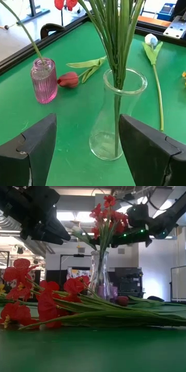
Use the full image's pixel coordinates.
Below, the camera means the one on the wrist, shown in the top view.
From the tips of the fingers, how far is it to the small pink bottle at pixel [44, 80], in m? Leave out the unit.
0.223

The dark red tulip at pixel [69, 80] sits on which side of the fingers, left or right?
left

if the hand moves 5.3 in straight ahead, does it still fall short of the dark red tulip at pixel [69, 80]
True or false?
True.

